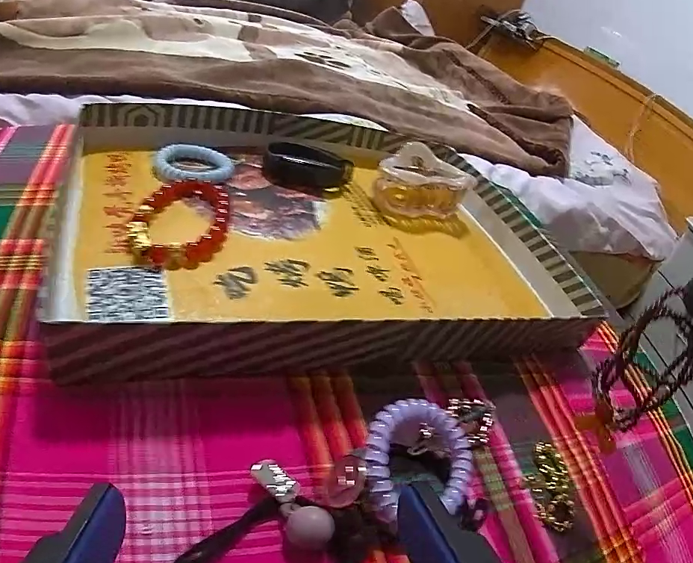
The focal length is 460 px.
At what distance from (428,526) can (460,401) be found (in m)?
0.12

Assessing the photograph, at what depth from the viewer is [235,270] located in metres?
0.22

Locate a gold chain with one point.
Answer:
(552, 486)

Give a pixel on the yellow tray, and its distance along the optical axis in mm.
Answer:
(314, 352), 183 mm

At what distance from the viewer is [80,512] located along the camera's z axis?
0.08 metres

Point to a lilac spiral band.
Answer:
(418,448)

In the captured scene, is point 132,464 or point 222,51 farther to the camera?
point 222,51

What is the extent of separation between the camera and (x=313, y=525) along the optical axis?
12.9 cm

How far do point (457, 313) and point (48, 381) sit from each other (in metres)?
0.21

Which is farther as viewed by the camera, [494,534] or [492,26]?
[492,26]

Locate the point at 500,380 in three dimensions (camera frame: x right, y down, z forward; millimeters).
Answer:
(86, 50, 238)

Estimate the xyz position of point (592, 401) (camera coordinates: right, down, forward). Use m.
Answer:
(0.161, 0.068, 0.258)

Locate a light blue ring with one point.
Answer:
[191,163]

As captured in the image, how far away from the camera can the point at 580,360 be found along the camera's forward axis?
289mm

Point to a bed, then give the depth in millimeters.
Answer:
[158,36], 801 millimeters

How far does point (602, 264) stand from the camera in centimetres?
91.9

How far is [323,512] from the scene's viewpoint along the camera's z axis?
0.13 m

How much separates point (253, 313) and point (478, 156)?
0.74m

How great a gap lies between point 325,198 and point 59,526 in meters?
0.26

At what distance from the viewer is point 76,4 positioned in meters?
0.79

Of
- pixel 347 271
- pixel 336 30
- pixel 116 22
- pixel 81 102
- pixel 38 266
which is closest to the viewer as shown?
pixel 38 266

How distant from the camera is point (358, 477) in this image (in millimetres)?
145

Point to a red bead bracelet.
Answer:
(183, 221)
